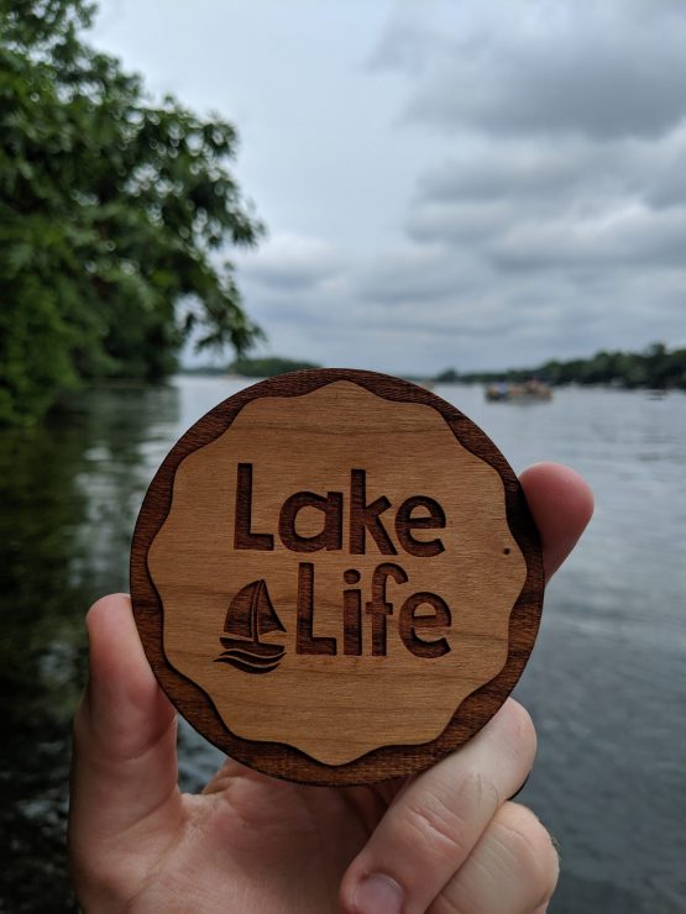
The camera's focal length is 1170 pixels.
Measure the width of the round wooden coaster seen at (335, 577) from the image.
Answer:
About 9.5cm
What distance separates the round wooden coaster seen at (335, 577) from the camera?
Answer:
About 26.7cm
